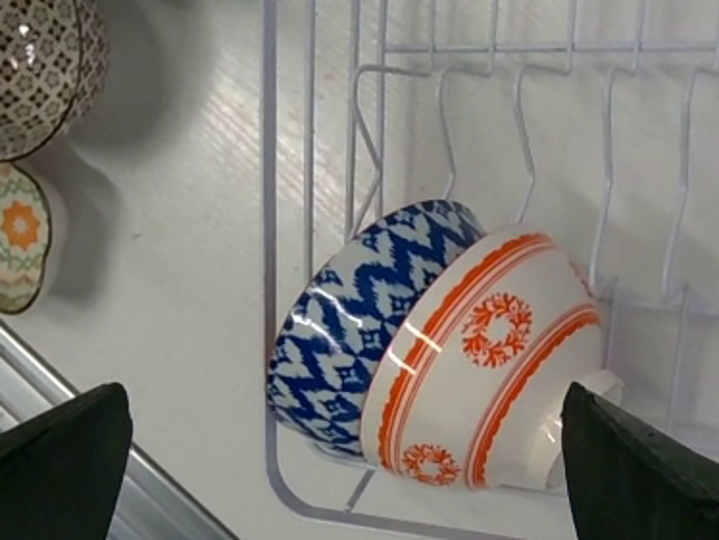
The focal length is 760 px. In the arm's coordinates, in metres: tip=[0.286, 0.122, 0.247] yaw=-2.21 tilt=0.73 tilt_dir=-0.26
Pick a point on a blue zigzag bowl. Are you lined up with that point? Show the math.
Blue zigzag bowl: pixel (345, 325)
Spot straight below the gripper: (459, 301)
Error right in the image ~ -0.039 m
Error up in the image ~ -0.011 m
Image right, in the arm's axes = (cos(yaw), sin(yaw)) = (cos(-2.21), sin(-2.21)) = (-0.597, -0.803)
Image up, in the arm's axes = (-sin(yaw), cos(yaw)) = (0.803, -0.597)
Move = error right * image right + error up * image up = -0.039 * (-0.597, -0.803) + (-0.011) * (0.803, -0.597) = (0.014, 0.038) m
New position = tip + move = (0.286, 0.122) + (0.014, 0.038) = (0.300, 0.160) m
Length of the move = sqrt(0.014**2 + 0.038**2) = 0.040 m
Lined up (within 0.02 m)? 0.040 >= 0.02, so no
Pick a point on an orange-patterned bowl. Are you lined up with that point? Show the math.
Orange-patterned bowl: pixel (489, 362)
Spot straight below the gripper: (459, 301)
Error right in the image ~ 0.011 m
Error up in the image ~ -0.019 m
Image right, in the arm's axes = (cos(yaw), sin(yaw)) = (cos(-2.21), sin(-2.21)) = (-0.597, -0.803)
Image up, in the arm's axes = (-sin(yaw), cos(yaw)) = (0.803, -0.597)
Move = error right * image right + error up * image up = 0.011 * (-0.597, -0.803) + (-0.019) * (0.803, -0.597) = (-0.022, 0.003) m
New position = tip + move = (0.286, 0.122) + (-0.022, 0.003) = (0.264, 0.125) m
Length of the move = sqrt((-0.022)**2 + 0.003**2) = 0.022 m
Lined up (within 0.02 m)? 0.022 >= 0.02, so no
